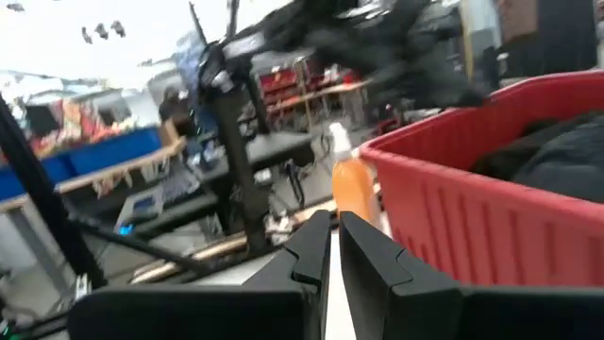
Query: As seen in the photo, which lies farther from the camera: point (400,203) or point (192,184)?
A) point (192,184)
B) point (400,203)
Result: A
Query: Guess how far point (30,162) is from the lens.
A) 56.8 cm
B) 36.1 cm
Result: A
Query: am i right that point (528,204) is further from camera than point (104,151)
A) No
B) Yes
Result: A
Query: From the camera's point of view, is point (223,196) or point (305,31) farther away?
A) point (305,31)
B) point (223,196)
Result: B
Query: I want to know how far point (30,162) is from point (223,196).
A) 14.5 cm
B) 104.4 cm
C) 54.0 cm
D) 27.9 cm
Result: C
